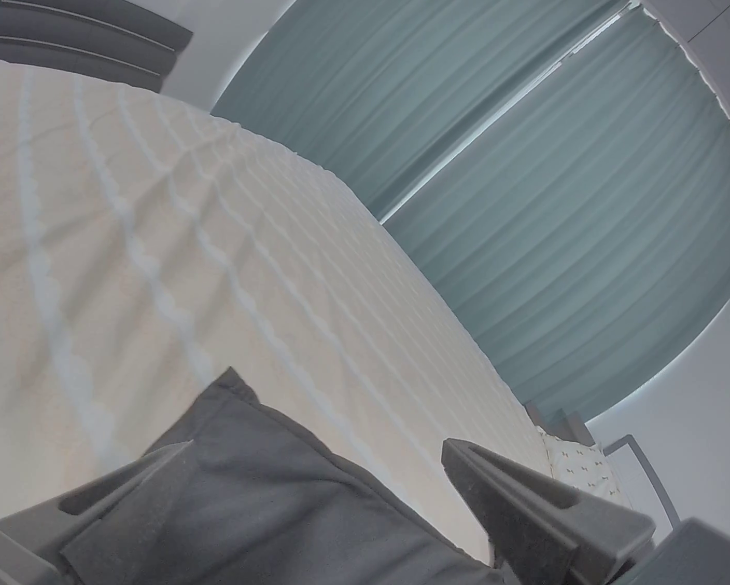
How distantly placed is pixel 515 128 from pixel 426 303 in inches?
45.31

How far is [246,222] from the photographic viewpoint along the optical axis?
12.35 inches

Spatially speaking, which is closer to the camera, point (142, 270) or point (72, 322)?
point (72, 322)

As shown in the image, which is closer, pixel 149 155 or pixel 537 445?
pixel 149 155

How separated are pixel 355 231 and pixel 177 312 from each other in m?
0.606

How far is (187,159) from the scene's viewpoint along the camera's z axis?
29.7cm

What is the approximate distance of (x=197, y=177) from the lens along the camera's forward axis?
29.0 centimetres

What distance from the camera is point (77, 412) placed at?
7.4 cm

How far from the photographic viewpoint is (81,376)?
85 millimetres

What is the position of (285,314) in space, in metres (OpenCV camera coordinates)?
(-0.078, 0.021, 0.259)

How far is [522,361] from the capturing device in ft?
4.799

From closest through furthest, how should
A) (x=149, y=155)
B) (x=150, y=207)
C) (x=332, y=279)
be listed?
(x=150, y=207)
(x=149, y=155)
(x=332, y=279)

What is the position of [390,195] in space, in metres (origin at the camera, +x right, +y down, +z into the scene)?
(0.150, -0.533, 1.471)

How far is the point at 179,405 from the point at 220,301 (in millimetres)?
97

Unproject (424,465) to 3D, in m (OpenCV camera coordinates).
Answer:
(0.074, 0.194, 0.272)

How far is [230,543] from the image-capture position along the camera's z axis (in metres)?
0.086

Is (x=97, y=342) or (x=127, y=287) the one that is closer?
(x=97, y=342)

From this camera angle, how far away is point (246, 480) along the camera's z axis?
0.382ft

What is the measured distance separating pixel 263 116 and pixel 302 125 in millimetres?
325

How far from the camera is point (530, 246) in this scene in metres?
1.336

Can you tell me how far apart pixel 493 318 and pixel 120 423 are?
1610 millimetres

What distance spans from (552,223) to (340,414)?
60.52 inches

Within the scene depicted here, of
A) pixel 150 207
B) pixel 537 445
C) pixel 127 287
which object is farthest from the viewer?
pixel 537 445
